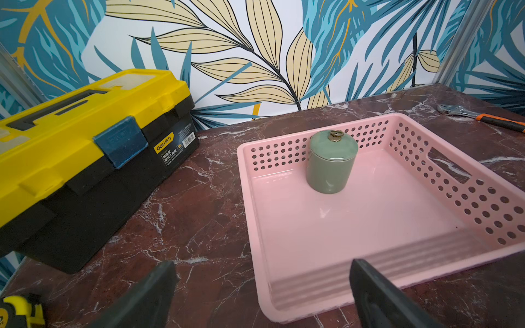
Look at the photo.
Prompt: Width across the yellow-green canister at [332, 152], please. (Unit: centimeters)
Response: ~7.5 centimeters

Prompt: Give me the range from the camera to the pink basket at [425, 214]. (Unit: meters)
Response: ~0.303 meters

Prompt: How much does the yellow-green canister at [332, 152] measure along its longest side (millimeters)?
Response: ~110 millimeters

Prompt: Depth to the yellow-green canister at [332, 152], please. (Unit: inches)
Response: ~11.8 inches

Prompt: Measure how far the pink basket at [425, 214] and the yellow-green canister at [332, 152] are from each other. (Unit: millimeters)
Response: ~183 millimeters

